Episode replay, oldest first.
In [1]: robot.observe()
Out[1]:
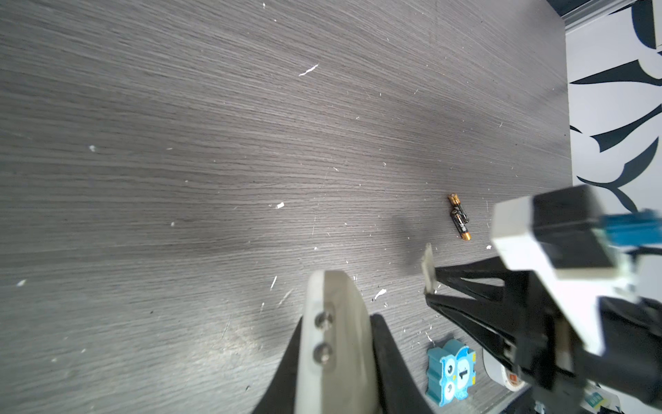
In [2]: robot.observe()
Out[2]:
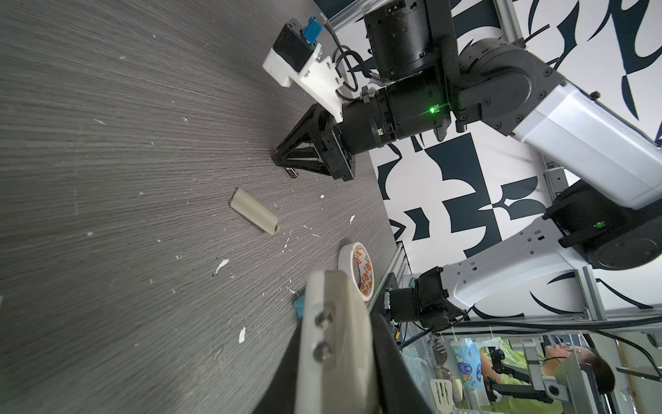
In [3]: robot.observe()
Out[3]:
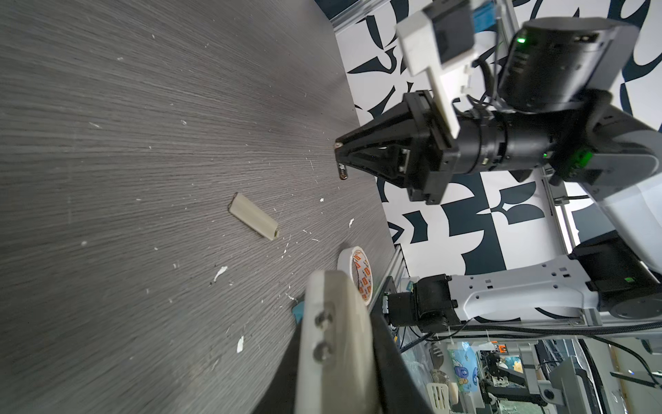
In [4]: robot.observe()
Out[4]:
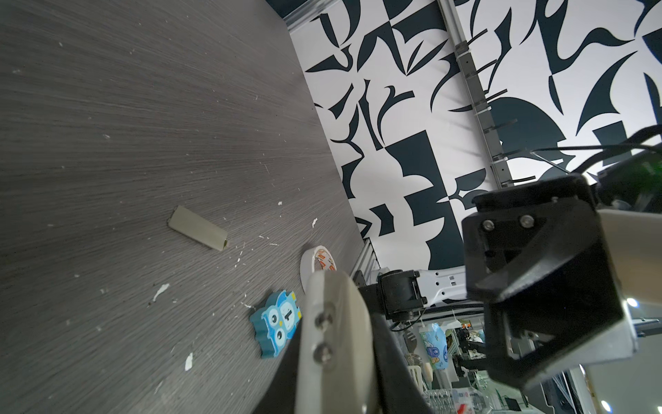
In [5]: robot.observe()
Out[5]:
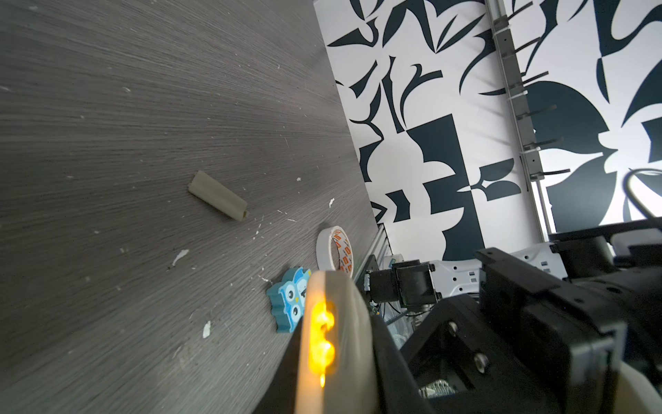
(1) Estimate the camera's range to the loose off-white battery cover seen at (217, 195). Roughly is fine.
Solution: 225 mm.
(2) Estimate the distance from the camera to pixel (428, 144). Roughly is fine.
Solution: 702 mm.
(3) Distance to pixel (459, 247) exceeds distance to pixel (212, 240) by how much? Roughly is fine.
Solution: 514 mm.
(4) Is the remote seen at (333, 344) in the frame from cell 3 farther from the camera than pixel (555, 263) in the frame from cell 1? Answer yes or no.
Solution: No.
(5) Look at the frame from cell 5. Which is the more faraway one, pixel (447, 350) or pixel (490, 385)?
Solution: Pixel (447, 350).
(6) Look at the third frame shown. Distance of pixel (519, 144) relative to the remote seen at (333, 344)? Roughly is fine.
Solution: 238 mm.
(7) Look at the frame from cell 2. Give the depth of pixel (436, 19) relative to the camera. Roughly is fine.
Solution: 192 mm.
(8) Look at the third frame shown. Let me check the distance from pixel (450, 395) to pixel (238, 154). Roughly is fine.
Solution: 862 mm.
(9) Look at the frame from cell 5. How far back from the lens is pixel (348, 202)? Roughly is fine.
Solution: 554 mm.
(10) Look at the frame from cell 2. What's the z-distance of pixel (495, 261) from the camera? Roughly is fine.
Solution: 385 mm.
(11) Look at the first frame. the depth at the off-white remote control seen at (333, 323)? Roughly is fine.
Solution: 65 mm.
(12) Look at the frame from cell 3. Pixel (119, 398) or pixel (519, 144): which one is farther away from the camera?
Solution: Pixel (519, 144).
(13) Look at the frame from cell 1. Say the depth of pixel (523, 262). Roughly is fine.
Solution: 133 mm.
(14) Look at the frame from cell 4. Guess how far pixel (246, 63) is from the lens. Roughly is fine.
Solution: 426 mm.
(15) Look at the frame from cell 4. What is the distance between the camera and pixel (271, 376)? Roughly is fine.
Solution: 265 mm.
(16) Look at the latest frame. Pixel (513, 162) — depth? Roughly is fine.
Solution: 637 mm.
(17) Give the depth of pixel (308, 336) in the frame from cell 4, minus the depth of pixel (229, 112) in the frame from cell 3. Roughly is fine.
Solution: -190 mm.
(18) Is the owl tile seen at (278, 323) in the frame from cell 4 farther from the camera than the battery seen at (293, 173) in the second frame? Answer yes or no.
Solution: No.
